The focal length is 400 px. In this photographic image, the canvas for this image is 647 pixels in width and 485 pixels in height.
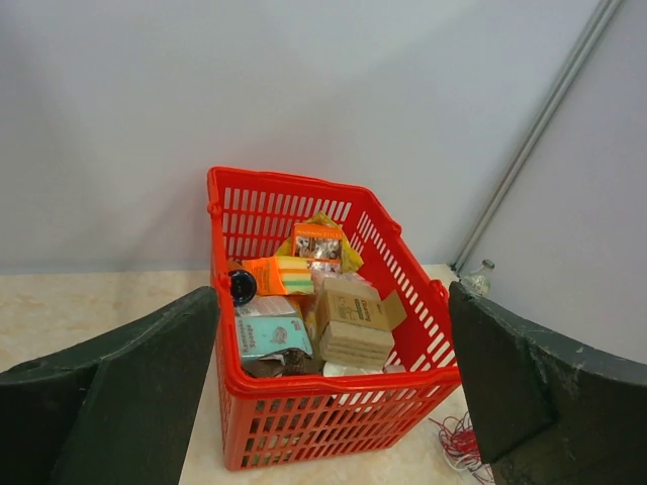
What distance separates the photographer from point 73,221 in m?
0.675

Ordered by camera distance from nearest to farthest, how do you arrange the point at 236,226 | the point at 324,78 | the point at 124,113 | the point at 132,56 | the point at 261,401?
the point at 261,401
the point at 132,56
the point at 124,113
the point at 324,78
the point at 236,226

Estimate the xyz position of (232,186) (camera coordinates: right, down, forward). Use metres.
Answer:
(-0.172, -0.101, 0.703)

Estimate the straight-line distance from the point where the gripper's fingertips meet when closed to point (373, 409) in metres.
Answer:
0.379

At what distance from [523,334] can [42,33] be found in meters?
0.664

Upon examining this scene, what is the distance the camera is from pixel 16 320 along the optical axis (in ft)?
1.977

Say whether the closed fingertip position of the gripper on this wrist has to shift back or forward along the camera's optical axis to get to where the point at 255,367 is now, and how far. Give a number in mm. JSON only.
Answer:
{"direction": "forward", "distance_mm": 357}

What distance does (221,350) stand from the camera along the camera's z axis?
1.421 ft

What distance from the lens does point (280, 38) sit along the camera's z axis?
62.9cm

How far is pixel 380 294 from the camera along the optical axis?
69.1cm

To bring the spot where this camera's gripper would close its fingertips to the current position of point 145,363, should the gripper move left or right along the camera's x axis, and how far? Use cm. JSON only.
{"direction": "left", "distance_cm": 4.4}

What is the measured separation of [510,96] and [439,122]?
0.603 feet

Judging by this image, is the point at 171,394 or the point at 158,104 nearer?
the point at 171,394

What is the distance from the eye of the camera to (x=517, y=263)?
101.3 cm

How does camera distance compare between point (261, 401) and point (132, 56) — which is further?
point (132, 56)

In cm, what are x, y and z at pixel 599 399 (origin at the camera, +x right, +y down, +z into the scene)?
(4.4, 2.5, 6.3)

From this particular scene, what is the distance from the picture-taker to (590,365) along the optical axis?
73 millimetres

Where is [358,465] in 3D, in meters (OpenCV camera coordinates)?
(0.044, 0.326, 0.575)

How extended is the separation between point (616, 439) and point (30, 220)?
798mm

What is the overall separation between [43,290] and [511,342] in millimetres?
778

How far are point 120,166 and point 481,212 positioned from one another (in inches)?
34.93

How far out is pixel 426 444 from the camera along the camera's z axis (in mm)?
637

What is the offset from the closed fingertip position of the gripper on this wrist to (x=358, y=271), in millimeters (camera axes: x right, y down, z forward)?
(57, 36, 624)

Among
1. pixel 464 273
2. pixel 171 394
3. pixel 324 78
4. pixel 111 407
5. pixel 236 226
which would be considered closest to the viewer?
pixel 111 407

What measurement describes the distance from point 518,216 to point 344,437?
2.463 feet

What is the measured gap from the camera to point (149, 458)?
0.307 ft
